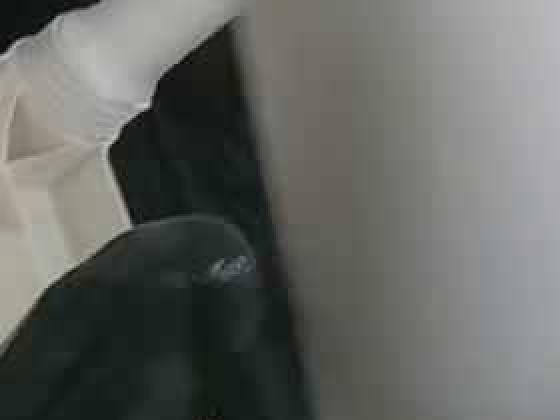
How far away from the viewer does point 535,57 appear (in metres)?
0.07

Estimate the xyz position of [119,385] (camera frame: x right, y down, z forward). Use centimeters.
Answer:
(-1.3, 1.4, 6.9)

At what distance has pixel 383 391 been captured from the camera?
0.08m

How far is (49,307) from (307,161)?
0.03 metres

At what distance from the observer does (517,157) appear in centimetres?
7.0

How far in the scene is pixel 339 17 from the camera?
0.222 feet

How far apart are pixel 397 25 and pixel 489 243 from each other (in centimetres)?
2.2

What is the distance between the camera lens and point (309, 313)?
8.4cm

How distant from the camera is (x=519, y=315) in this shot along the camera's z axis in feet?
0.24

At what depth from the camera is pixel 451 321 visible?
0.07m

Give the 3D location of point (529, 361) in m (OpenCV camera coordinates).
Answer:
(0.024, 0.014, 0.075)

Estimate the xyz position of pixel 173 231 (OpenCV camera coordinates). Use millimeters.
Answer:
(-11, 2, 90)

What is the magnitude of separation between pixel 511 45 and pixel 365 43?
0.01m

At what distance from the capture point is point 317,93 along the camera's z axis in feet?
0.24

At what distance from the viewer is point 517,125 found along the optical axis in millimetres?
69
